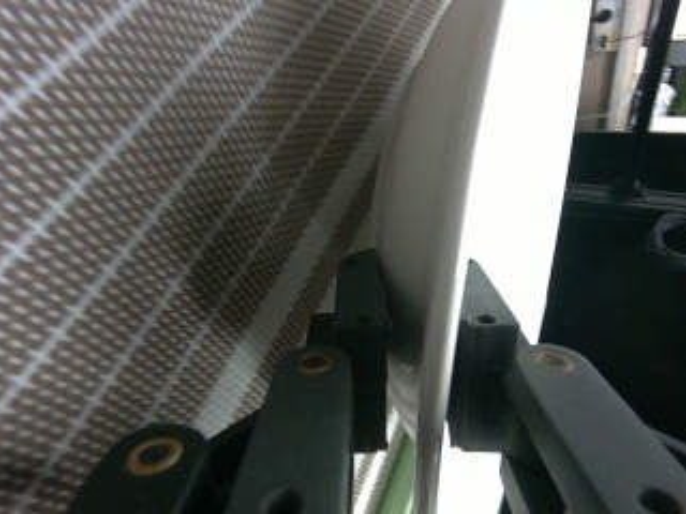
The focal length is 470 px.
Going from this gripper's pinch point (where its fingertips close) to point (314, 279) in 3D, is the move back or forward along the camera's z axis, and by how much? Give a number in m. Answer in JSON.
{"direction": "forward", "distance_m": 0.020}

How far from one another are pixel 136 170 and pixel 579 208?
1546mm

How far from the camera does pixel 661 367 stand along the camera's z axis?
4.229 ft

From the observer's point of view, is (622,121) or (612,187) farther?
(622,121)

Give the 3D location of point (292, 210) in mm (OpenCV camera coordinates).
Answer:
(-12, -11, 117)

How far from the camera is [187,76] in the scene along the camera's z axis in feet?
0.265

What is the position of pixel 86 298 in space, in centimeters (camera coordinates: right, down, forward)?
(-3.9, 0.6, 7.2)

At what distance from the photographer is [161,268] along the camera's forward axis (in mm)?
84

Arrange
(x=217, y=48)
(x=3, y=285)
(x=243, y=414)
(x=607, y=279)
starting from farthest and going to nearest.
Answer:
(x=607, y=279), (x=243, y=414), (x=217, y=48), (x=3, y=285)

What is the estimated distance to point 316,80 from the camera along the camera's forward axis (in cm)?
11.5

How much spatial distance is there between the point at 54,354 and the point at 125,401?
1.7 cm

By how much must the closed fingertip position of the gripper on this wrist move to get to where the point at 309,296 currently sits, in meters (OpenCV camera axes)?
(-0.025, 0.004, 0.020)

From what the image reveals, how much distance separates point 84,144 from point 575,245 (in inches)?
61.43

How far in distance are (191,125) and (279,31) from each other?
0.032m

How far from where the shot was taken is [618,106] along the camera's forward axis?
1.750 meters

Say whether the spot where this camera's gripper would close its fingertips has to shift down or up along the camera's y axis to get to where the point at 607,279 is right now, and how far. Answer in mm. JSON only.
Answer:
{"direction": "down", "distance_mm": 61}

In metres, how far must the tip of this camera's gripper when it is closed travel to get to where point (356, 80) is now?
0.063

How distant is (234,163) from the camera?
0.095m

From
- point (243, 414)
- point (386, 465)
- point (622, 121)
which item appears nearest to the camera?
point (243, 414)

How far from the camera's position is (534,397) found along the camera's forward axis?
0.061 m

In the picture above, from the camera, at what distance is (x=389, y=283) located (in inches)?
3.56

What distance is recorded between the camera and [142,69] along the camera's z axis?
73mm

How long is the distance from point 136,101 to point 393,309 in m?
0.056

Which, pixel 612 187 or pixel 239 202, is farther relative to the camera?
pixel 612 187

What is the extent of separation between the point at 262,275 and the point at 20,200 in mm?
55

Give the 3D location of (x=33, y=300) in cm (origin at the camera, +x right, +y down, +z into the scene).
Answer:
(-4.2, 0.6, 6.5)

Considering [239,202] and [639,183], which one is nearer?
[239,202]
